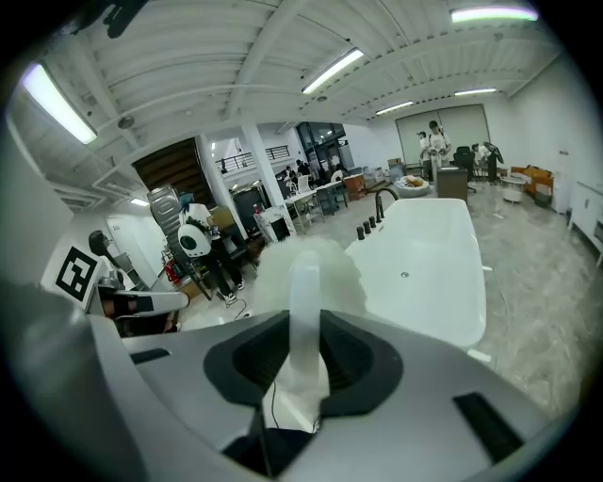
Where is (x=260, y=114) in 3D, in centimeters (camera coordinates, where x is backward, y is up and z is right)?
(-233.3, 270.5, -94.7)

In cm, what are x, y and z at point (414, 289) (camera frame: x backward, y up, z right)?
(-91.5, -36.3, 83.7)

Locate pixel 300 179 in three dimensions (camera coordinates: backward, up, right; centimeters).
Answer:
(-346.1, 161.4, -13.6)

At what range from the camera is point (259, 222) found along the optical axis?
2548 mm

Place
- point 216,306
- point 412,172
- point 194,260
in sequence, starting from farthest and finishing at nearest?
point 412,172 > point 194,260 > point 216,306

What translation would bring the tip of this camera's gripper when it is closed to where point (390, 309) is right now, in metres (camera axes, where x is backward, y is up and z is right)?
(-0.758, -0.418, 0.605)

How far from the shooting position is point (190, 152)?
221.9 centimetres

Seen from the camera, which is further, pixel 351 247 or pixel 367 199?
pixel 367 199

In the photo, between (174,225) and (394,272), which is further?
(174,225)

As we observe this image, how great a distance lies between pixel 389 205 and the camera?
2965 millimetres

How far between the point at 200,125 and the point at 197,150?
0.905 meters

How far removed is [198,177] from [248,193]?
157.4 centimetres

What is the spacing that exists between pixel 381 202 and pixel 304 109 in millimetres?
3564

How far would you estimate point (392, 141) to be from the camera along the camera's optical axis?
14.491 ft

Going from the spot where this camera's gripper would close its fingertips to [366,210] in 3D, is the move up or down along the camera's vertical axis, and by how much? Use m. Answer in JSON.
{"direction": "up", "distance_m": 0.810}

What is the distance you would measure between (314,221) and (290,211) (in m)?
0.679

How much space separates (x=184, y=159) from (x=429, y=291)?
14.232ft

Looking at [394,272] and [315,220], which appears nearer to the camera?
[394,272]

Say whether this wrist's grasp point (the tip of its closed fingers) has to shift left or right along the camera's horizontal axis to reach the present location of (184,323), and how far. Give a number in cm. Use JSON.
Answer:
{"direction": "left", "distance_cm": 175.1}

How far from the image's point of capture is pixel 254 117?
2.298 meters

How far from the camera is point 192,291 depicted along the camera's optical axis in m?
2.096

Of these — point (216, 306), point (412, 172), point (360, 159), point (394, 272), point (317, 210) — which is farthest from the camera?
point (360, 159)

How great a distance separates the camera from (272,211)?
2.377 m

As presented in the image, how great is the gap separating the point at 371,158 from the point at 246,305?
22.567ft

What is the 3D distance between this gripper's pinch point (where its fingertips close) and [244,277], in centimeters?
240.2

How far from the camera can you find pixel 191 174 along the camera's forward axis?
104.67 inches

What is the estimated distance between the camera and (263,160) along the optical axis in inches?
100.28
